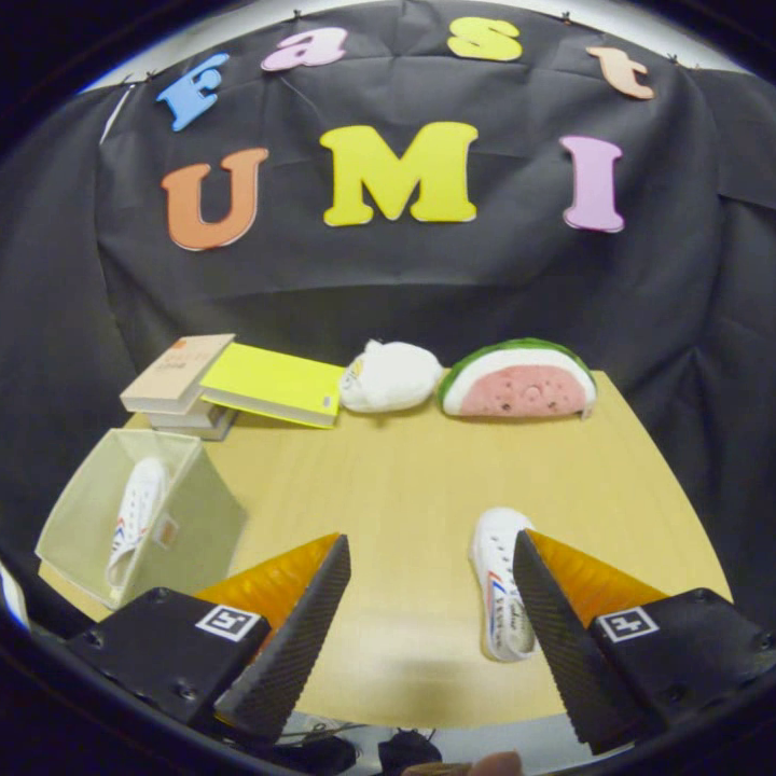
If the white plush toy tows the white shoe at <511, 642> behind it, which way is the pair heading in the image, right or left?
[a] left
[b] right
a
Someone sharing the camera's viewpoint is told to glance toward the storage box at <185, 551>. With 12 o'clock straight ahead, should they glance nearer 3 o'clock or 9 o'clock?
[a] 9 o'clock
[b] 3 o'clock
a
Reading this image like a line of English text, which would you reach first, the yellow book at <281, 386> or the tan book at <162, 391>?
[a] the tan book
[b] the yellow book
a
If the picture were rotated 90 degrees to the right, would the tan book at <162, 391> sit above or below the white shoe?
[a] below
[b] above
b
After mirroring the image left-to-right, is the storage box at <185, 551> on the right or left side?
[a] right
[b] left
a
Would the white shoe need a longer hook than the yellow book at <281, 386> to pull it in to the camera?
[a] yes
[b] no
b
